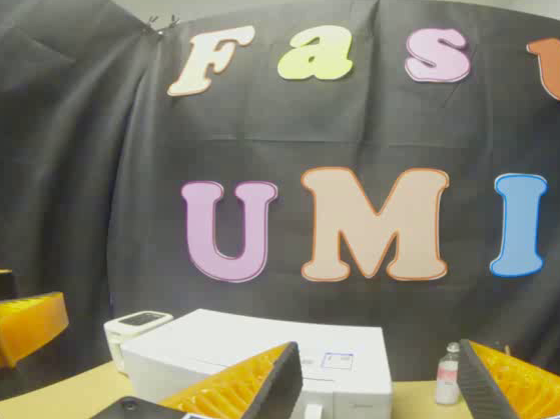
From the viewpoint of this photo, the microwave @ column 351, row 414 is 34 cm away.
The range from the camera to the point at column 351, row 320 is 74 cm.
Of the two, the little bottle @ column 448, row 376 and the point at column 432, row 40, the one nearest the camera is the little bottle @ column 448, row 376.
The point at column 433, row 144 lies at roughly 69 cm from the camera.
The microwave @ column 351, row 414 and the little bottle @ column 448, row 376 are 36 cm apart.
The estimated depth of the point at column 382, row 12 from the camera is 74 cm.
